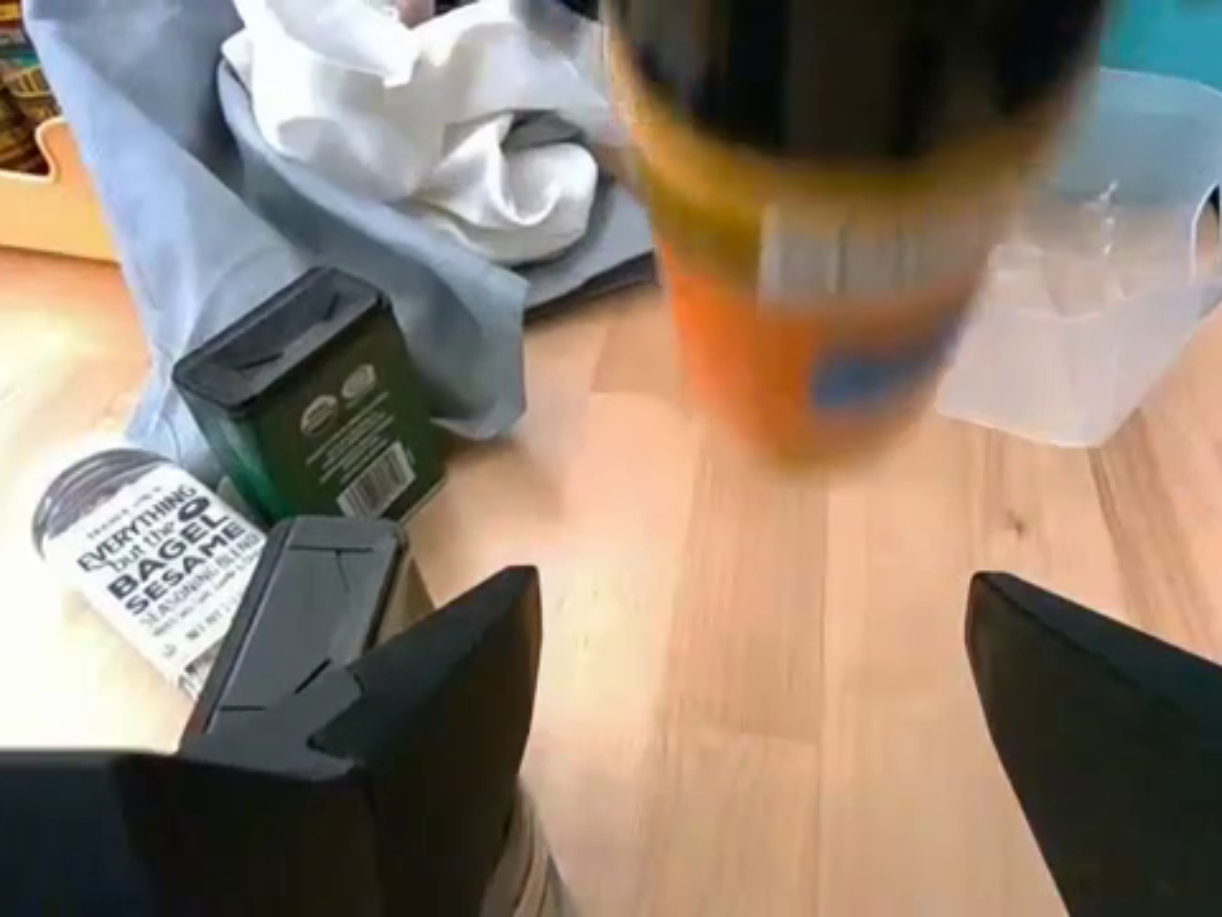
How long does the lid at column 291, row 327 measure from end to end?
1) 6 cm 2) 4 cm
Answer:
1) 6 cm
